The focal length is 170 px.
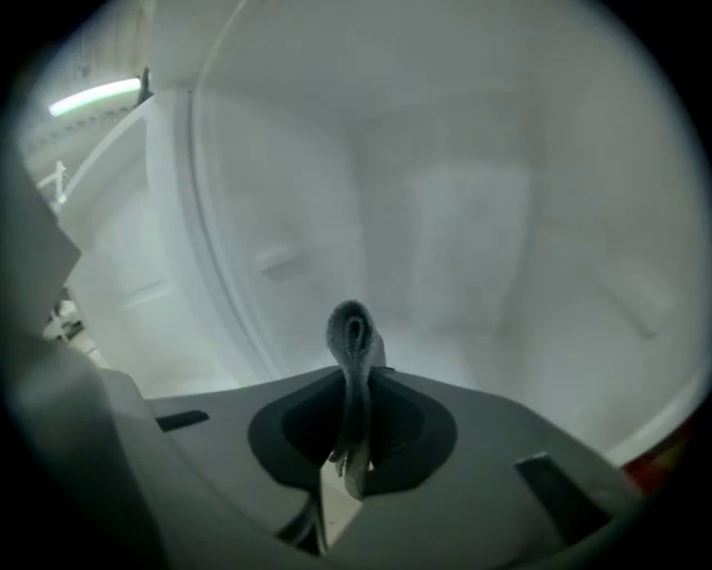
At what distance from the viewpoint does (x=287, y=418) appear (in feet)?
0.17

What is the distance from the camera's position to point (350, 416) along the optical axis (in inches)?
3.20

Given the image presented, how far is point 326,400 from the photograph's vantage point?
0.235 feet

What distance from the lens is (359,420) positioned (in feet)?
0.27

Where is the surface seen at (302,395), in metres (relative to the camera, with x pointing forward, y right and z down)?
(0.062, -0.024, 0.048)

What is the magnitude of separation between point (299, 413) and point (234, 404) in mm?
26

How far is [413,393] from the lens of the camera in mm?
63

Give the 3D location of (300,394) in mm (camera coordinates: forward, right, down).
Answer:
(62, -24, 48)

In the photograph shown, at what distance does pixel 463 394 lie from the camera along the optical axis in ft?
0.19

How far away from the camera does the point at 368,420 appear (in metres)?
0.08

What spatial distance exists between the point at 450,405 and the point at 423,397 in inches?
0.45

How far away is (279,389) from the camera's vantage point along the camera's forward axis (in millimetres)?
63

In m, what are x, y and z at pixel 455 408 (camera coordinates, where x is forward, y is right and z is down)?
(0.050, 0.037, 0.048)

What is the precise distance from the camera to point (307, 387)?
68 mm
